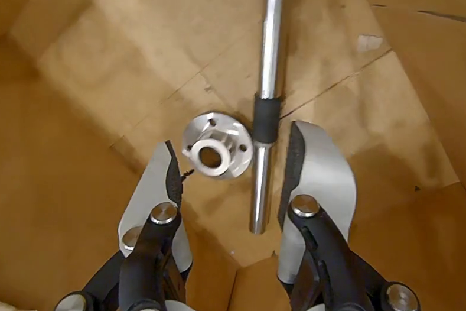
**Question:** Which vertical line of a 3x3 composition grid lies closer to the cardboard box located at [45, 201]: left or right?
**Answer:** left

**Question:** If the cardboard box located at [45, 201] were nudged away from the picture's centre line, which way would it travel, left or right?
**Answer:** left

